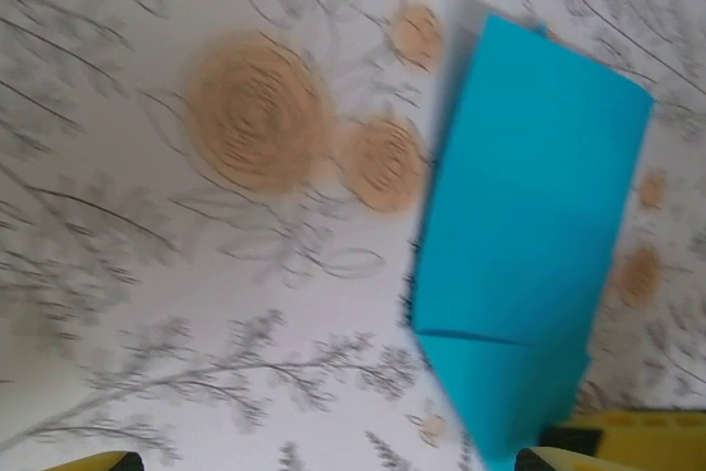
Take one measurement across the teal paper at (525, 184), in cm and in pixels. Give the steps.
Actual size ≈ 13.5 cm
Edge pixels: (465, 422), (561, 45)
Size in the image = √((561 - 465)² + (422 - 45)²) = 389 px
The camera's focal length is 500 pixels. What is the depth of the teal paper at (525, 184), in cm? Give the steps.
Depth = focal length · actual size / size in the image = 500 · 13.5 / 389 = 17.4 cm
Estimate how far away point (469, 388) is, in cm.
17.7
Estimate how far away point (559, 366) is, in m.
0.200
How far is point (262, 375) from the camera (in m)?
0.139
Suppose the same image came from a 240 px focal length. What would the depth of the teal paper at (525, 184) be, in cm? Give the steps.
Depth = focal length · actual size / size in the image = 240 · 13.5 / 389 = 8.3 cm
